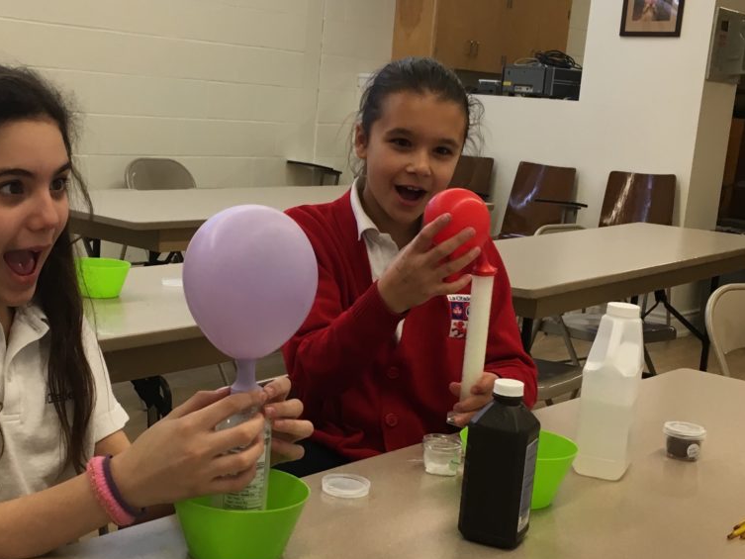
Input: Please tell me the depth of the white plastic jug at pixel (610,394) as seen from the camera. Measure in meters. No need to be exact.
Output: roughly 1.79 meters
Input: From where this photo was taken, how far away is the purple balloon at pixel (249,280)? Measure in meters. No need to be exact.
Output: roughly 1.39 meters
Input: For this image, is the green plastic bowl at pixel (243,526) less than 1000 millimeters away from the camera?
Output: no
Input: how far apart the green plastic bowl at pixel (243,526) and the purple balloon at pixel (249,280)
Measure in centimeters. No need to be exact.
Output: roughly 25 centimeters
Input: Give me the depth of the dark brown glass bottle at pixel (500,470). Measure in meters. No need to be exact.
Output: roughly 1.57 meters
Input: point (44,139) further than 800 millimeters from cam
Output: yes
